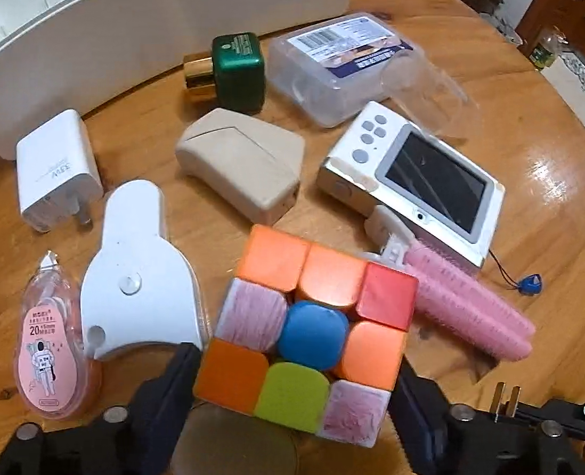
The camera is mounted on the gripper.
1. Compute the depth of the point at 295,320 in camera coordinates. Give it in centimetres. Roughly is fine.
9cm
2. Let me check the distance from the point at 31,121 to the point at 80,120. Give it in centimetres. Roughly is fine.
3cm
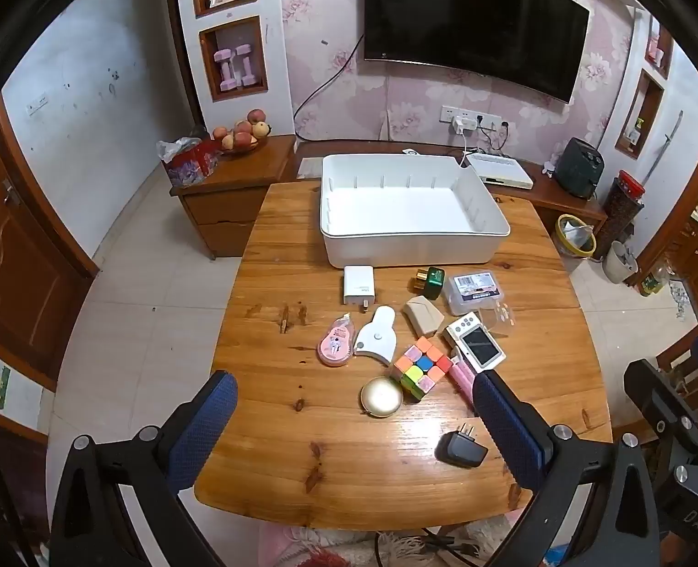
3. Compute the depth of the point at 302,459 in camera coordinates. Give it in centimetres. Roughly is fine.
29cm
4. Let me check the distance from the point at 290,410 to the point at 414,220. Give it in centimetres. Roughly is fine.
41cm
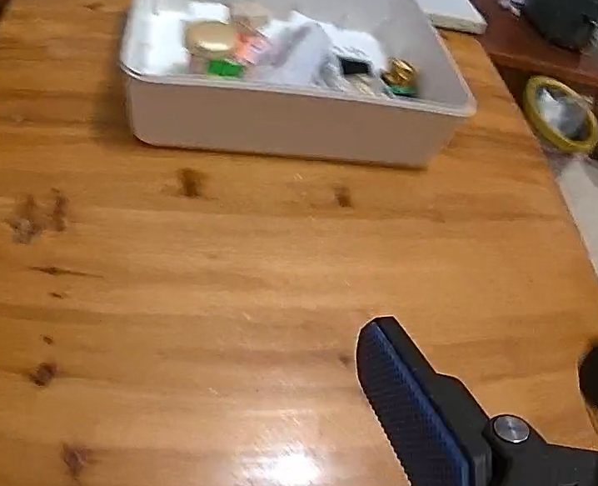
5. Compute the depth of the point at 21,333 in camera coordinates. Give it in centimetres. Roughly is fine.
31cm
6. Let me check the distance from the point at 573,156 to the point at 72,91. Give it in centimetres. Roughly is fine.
131cm
